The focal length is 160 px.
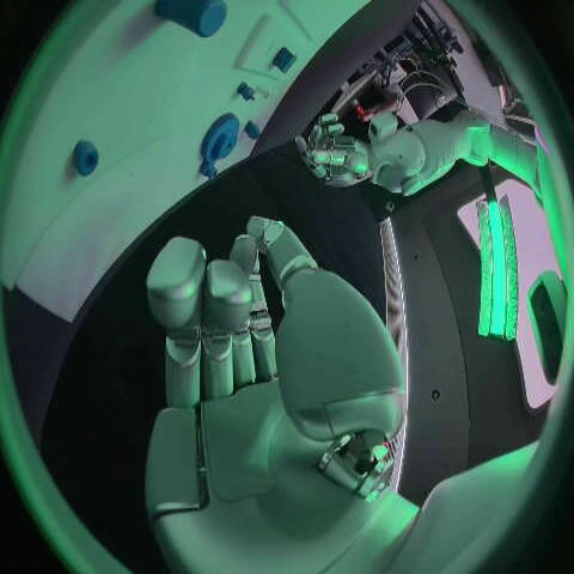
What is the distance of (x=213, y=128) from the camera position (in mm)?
153

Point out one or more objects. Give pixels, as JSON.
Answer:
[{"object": "board", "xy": [108, 179]}]
